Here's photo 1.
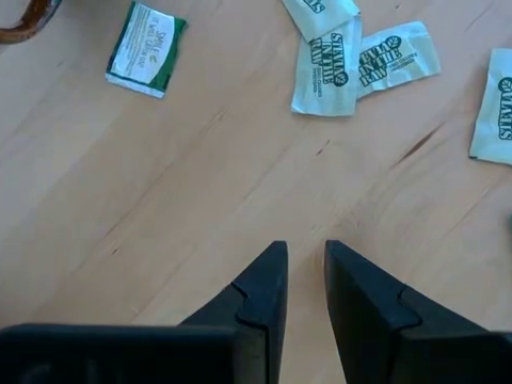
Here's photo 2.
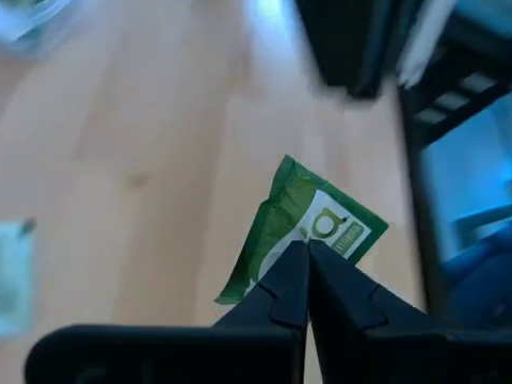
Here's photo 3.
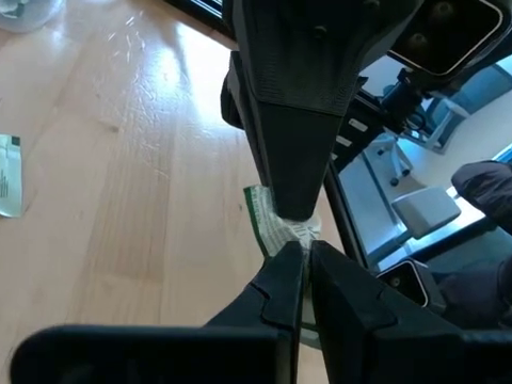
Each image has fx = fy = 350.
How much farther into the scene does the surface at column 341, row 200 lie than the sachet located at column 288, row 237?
Roughly 29.9 centimetres
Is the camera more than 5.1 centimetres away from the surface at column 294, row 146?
Yes
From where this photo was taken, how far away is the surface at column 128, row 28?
Roughly 39.3 centimetres
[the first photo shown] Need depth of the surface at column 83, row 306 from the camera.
Roughly 20.5 centimetres
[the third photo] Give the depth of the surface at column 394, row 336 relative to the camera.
Roughly 5.2 centimetres
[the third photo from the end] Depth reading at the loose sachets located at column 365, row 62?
Roughly 19.5 centimetres
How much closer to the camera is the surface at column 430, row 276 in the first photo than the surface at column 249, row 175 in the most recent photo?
16.3 centimetres
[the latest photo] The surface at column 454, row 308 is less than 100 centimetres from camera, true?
Yes
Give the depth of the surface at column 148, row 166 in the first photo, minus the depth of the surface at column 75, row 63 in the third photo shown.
-9.5 centimetres
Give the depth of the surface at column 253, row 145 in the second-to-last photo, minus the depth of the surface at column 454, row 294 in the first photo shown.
11.1 centimetres
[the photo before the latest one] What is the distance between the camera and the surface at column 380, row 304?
Roughly 6.5 centimetres
